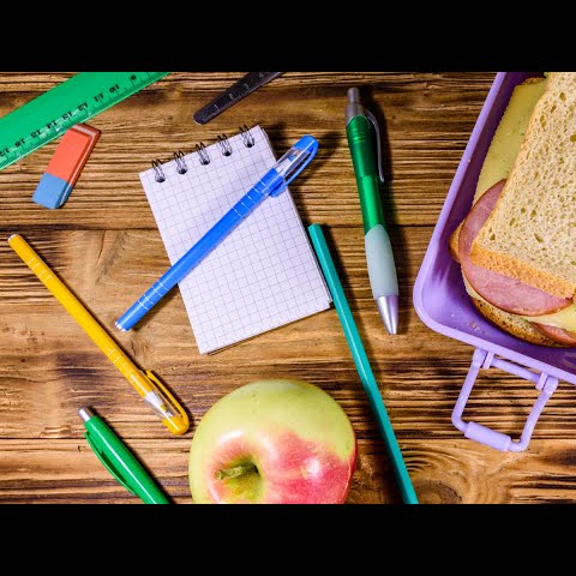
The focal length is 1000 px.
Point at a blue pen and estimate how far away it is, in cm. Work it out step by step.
Location: (226, 227)
Edges: (120, 328), (315, 141)
Size in pixels = sqrt((315 - 120)**2 + (328 - 141)**2) = 270 px
Actual size ~ 15.0 cm
Depth = focal length * actual size / size in pixels = 1000 * 15.0 / 270 = 55.6 cm
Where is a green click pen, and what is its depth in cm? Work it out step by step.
Location: (371, 205)
Edges: (354, 88), (390, 333)
Size in pixels = sqrt((390 - 354)**2 + (333 - 88)**2) = 248 px
Actual size ~ 13.7 cm
Depth = focal length * actual size / size in pixels = 1000 * 13.7 / 248 = 55.2 cm
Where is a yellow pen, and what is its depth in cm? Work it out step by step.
Location: (105, 342)
Edges: (11, 237), (186, 429)
Size in pixels = sqrt((186 - 11)**2 + (429 - 237)**2) = 260 px
Actual size ~ 14.5 cm
Depth = focal length * actual size / size in pixels = 1000 * 14.5 / 260 = 55.8 cm
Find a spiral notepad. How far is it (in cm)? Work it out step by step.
Location: (247, 256)
Edges: (197, 145), (271, 328)
Size in pixels = sqrt((271 - 197)**2 + (328 - 145)**2) = 197 px
Actual size ~ 11.2 cm
Depth = focal length * actual size / size in pixels = 1000 * 11.2 / 197 = 56.9 cm
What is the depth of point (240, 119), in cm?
57.3
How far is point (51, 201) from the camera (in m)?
0.57
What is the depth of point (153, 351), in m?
0.56
